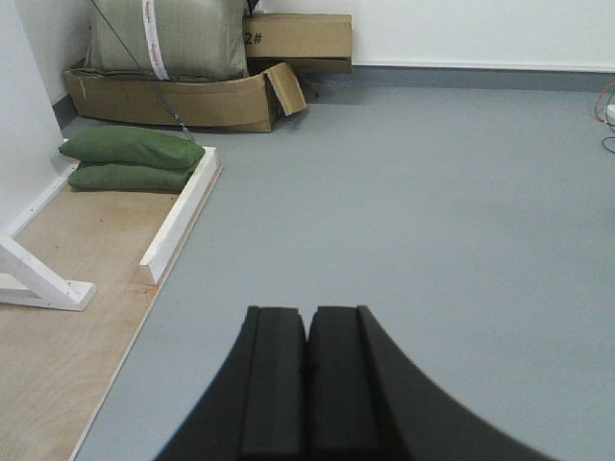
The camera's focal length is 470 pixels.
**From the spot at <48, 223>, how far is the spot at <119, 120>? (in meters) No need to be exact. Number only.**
0.7

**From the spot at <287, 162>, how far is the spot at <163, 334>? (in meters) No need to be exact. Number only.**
0.9

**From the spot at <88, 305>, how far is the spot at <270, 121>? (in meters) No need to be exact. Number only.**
1.1

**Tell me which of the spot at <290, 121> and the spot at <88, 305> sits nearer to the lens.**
spot at <88, 305>

